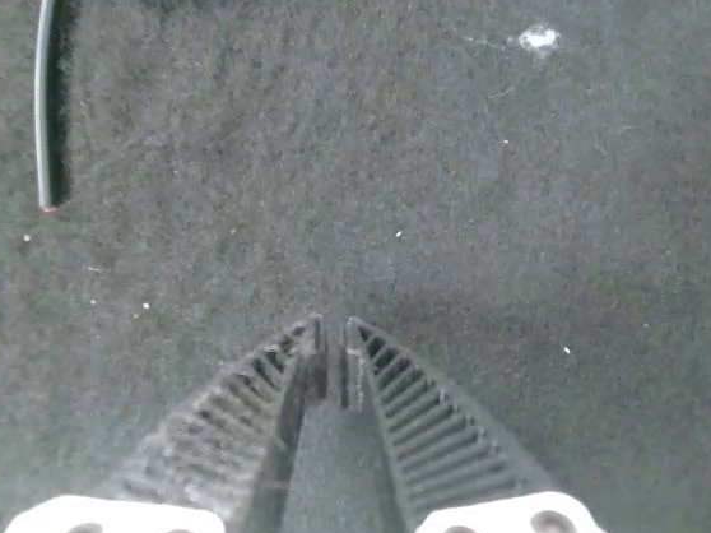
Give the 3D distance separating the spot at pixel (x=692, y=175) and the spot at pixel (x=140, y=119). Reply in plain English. Straight line: 12.7 cm.
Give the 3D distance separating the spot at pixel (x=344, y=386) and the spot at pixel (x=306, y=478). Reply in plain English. Straight line: 2.3 cm.
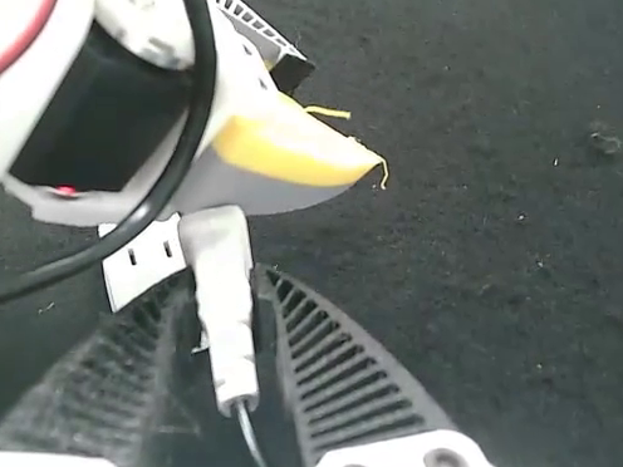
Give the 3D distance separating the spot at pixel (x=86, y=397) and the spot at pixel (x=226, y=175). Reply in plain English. Straight line: 4.8 cm.
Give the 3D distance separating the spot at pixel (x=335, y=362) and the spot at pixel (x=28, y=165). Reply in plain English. Straight line: 6.2 cm.
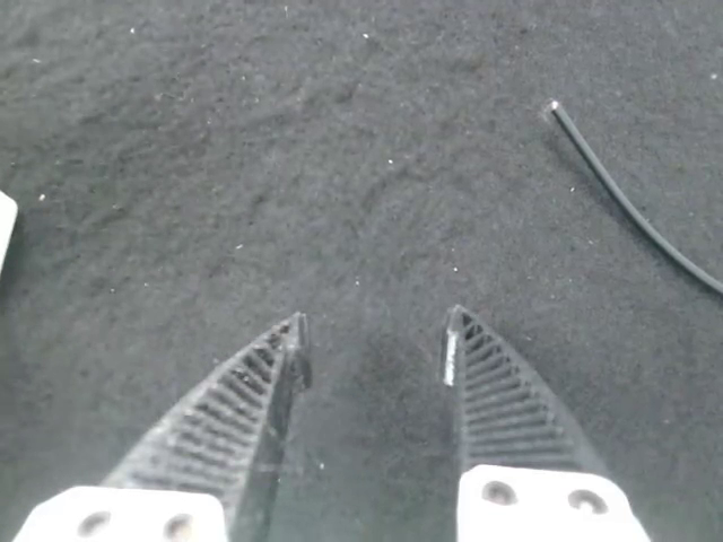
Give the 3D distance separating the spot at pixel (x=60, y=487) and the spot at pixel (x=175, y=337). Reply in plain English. Straight line: 4.9 cm.
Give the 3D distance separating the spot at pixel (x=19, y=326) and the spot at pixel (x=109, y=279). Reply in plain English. Straight line: 2.7 cm.
